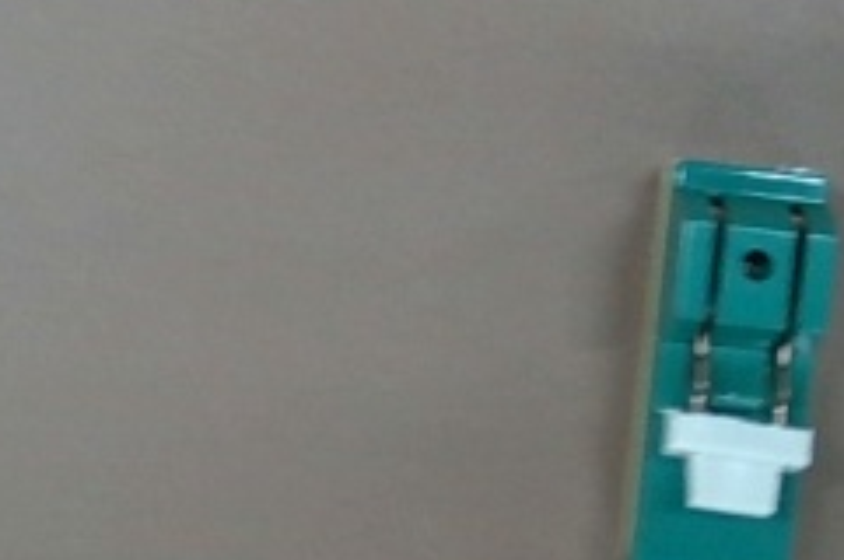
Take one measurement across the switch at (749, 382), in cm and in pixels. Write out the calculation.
Real size ≈ 4.8 cm
Edges: (640, 370), (814, 390)
Apparent size = √((814 - 640)² + (390 - 370)²) = 175 px
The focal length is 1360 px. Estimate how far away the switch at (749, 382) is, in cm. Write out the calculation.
Depth = focal length × real size / apparent size = 1360 × 4.8 / 175 = 37.3 cm
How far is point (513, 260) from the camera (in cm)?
41.6
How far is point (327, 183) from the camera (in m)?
0.419
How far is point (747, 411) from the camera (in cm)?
37.6
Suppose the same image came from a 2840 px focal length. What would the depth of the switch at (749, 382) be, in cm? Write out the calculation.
Depth = focal length × real size / apparent size = 2840 × 4.8 / 175 = 77.9 cm
